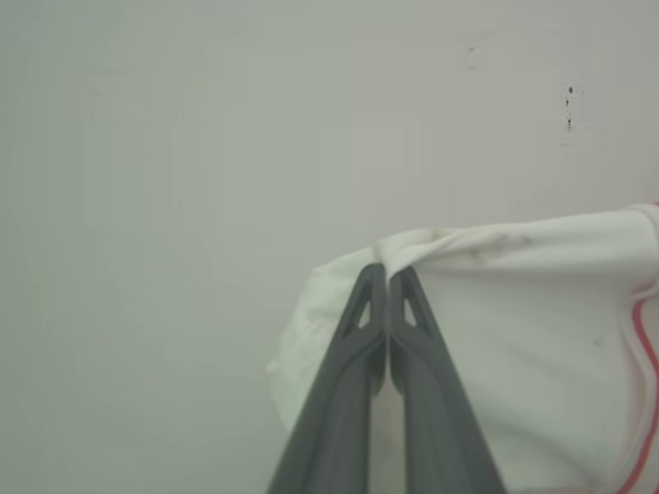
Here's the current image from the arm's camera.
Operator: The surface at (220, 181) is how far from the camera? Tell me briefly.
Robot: The range from the camera to the surface at (220, 181) is 0.537 m.
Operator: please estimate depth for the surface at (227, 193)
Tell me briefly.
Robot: From the lens, the surface at (227, 193) is about 0.538 m away.
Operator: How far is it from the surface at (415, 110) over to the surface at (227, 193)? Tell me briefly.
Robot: Going straight from the surface at (415, 110) to the surface at (227, 193) covers 0.268 m.
